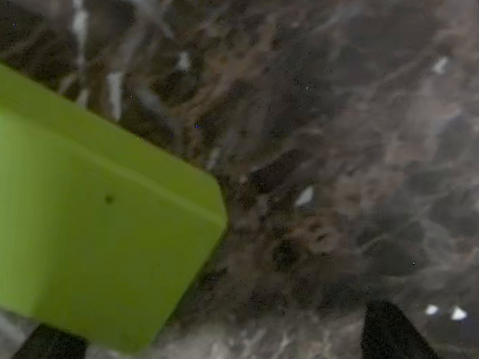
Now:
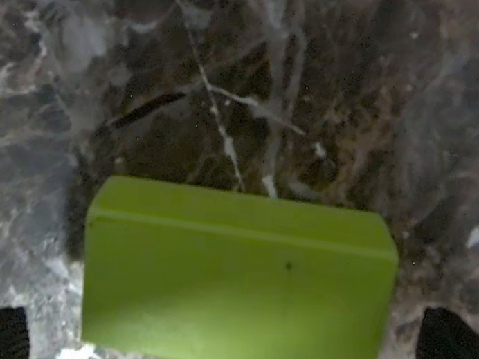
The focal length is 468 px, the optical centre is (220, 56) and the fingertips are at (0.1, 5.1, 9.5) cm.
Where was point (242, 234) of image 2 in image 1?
[62, 144]
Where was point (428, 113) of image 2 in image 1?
[305, 58]
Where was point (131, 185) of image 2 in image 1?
out of view
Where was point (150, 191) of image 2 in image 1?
out of view
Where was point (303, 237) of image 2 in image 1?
[133, 171]
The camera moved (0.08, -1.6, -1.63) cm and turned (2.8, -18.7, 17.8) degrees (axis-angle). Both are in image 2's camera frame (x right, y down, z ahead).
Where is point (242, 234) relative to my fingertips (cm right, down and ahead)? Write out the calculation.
Match in image 1: (62, 144)
Lens distortion: small, but non-square pixels can throw off triangulation
Depth by eye ~ 8.8 cm
Right of the camera ~ 0.4 cm
Down from the camera ~ 3.1 cm
Offset = (right, down, depth) - fingertips = (0.4, 3.1, 8.8) - (0.1, 5.1, 9.5) = (0.3, -2.0, -0.7) cm
Between the fingers? no
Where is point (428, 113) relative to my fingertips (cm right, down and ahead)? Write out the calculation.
Match in image 1: (305, 58)
Lens distortion: small
With the camera's turn undone = (305, 58) rotated by (-2.8, 18.7, -17.8) degrees = (476, 27)
Parallax in y = 27 - 113 = -86 px
Pixels from centre = 27 - 56 = -29 px
Depth = (focal length * move down - pixels from centre * move ahead) / parallax = (468 * (-1.6) - (-29) * (-1.63)) / (-86) = (-748.8 - 47.27) / (-86) = -796.07 / (-86) = 9.3 cm
Right of the camera = (x - centre x) * depth / focal length = (428 - 220) * 9.3 / 468 = 4.1 cm
Down from the camera = (y - centre y) * depth / focal length = (113 - 56) * 9.3 / 468 = 1.1 cm
Offset = (right, down, depth) - fingertips = (4.1, 1.1, 9.3) - (0.1, 5.1, 9.5) = (4.0, -4.0, -0.2) cm
Between the fingers? no
